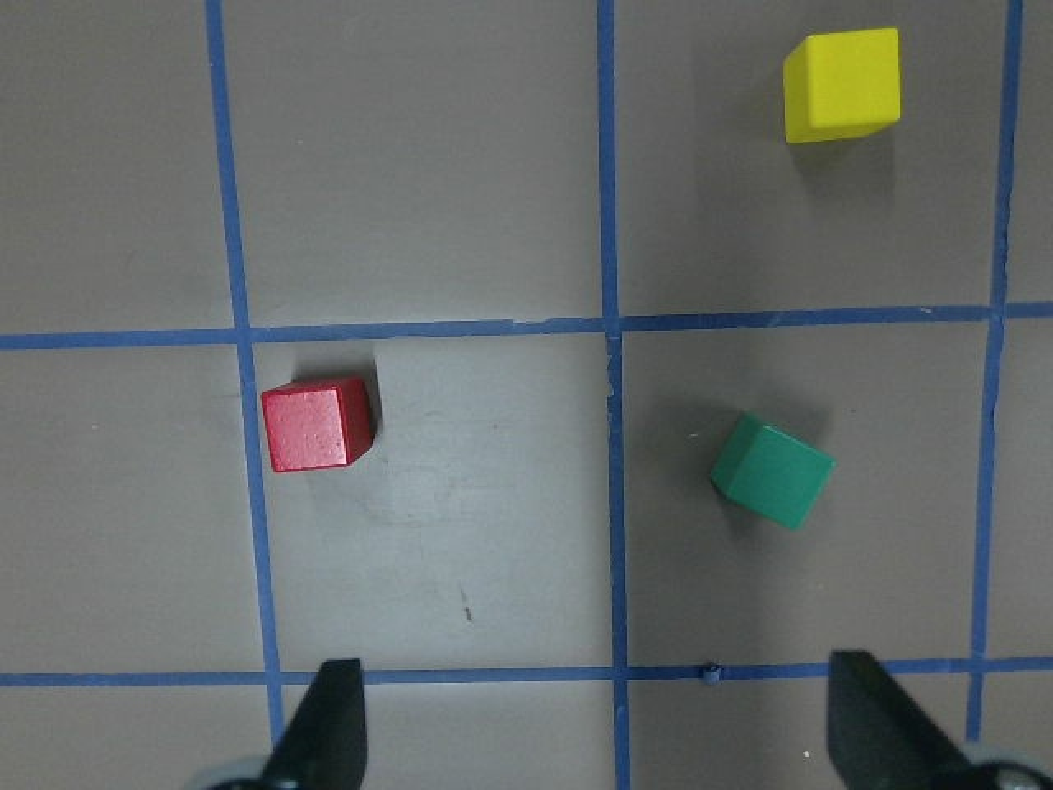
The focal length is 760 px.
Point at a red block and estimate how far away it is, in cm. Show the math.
Location: (316, 420)
Edge pixels: (267, 431), (370, 418)
Size in pixels = √((370 - 267)² + (431 - 418)²) = 104 px
True size ≈ 6.3 cm
Distance = focal length · true size / size in pixels = 760 · 6.3 / 104 = 46.0 cm
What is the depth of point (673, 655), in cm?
51.6
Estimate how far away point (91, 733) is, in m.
0.531
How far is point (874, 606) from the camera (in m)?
0.509
